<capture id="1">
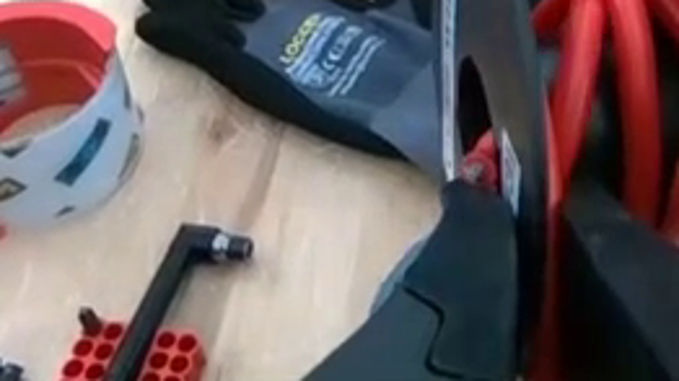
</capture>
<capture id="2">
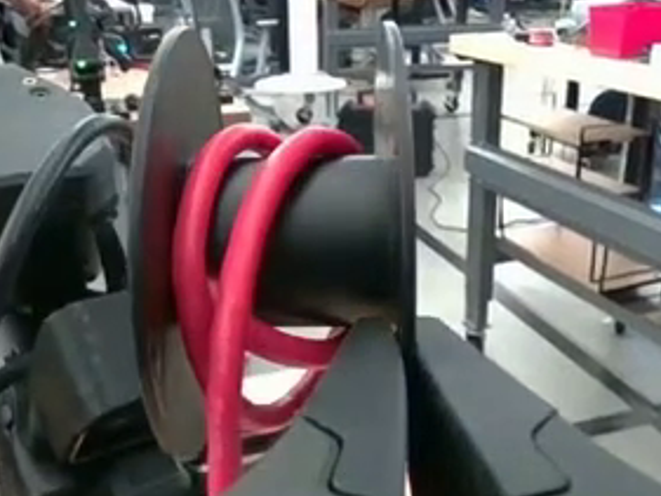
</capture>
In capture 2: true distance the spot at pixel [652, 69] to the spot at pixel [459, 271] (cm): 171
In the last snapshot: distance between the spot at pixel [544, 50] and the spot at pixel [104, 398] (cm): 165
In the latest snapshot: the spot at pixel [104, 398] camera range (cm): 22
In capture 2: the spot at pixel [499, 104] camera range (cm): 201
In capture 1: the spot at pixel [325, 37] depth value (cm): 41
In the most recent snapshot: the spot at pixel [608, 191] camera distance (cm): 168
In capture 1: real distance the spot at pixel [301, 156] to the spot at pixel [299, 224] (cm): 4
